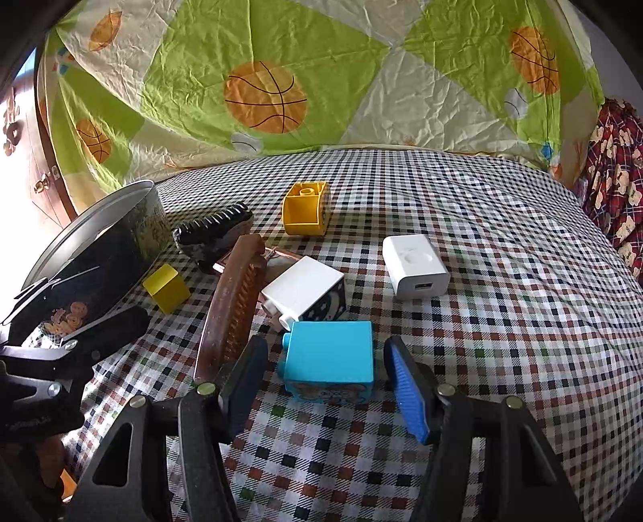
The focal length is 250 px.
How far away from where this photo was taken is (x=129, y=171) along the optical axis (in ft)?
1.485

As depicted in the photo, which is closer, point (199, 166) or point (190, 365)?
point (190, 365)

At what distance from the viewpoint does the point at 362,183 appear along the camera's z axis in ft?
1.003

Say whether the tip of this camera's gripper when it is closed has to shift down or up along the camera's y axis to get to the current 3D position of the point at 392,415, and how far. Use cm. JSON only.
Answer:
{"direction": "down", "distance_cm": 3.2}

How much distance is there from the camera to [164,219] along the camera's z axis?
0.260 metres

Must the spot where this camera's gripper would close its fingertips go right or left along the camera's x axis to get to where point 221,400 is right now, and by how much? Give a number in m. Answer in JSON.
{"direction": "left", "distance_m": 0.034}

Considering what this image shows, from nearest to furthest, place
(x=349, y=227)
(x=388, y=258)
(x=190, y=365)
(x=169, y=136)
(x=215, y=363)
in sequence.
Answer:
1. (x=215, y=363)
2. (x=190, y=365)
3. (x=388, y=258)
4. (x=349, y=227)
5. (x=169, y=136)

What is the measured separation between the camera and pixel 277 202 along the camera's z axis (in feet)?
0.953

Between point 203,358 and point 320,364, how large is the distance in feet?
0.206

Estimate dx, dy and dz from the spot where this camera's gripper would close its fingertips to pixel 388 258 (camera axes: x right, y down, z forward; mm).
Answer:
(45, -50, 44)

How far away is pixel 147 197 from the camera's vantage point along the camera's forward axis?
212 mm

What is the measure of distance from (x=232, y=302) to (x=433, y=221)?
0.657 ft

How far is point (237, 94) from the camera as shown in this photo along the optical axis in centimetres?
34.6

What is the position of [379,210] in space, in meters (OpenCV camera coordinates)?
(0.059, -0.070, 0.250)

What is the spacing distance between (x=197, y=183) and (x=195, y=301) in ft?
1.120

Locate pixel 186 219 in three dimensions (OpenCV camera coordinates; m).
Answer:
(-0.189, -0.079, 0.295)

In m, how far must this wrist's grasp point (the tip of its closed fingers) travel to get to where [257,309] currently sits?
0.061

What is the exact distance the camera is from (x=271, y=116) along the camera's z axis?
15.06 inches

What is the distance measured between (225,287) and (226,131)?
434 millimetres

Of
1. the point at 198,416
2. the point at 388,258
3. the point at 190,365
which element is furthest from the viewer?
the point at 388,258

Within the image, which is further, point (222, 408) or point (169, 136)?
point (169, 136)

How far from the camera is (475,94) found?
0.963 feet

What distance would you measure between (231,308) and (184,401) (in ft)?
0.221

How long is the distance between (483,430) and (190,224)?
0.735 feet

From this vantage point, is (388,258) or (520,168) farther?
(520,168)

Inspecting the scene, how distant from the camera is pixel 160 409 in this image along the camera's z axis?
0.061 meters

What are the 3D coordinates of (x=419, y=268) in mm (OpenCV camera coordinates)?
(61, -5, 151)
